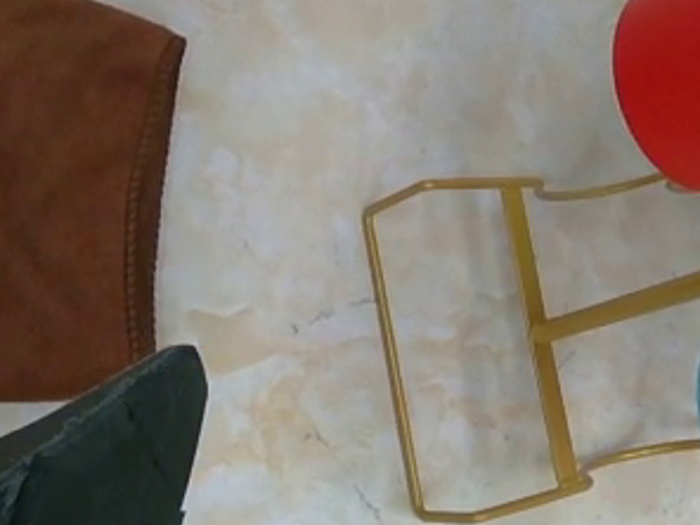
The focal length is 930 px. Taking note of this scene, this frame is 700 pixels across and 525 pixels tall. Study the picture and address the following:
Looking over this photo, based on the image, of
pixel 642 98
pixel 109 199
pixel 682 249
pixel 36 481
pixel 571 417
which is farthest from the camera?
pixel 682 249

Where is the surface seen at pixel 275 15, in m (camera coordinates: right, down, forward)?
(-0.036, -0.122, 0.461)

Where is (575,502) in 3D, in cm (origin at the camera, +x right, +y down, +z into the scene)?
(11.8, 12.6, 47.4)

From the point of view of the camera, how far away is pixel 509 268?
48.8 cm

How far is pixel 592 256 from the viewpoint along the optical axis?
1.687 feet

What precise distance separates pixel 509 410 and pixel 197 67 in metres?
0.23

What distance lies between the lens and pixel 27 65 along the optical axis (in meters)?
0.39

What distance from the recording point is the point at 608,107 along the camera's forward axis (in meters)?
0.55

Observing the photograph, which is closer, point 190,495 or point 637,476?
point 190,495

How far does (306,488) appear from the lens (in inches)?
16.34

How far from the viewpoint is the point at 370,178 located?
46.3cm

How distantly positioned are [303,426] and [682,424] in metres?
0.23

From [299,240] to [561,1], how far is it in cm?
23.7

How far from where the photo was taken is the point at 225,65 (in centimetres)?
44.3

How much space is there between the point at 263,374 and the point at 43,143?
0.436 feet

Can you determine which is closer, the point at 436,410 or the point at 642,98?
the point at 642,98

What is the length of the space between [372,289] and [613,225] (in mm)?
165

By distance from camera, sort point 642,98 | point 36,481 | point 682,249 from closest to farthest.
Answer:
point 36,481 < point 642,98 < point 682,249

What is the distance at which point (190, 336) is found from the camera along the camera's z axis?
16.08 inches

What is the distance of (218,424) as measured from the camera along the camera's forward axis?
405 millimetres

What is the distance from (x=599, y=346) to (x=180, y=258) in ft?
0.77

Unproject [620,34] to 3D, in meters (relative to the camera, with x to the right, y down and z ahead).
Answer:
(0.094, -0.079, 0.310)

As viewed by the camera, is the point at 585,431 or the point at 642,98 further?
the point at 585,431
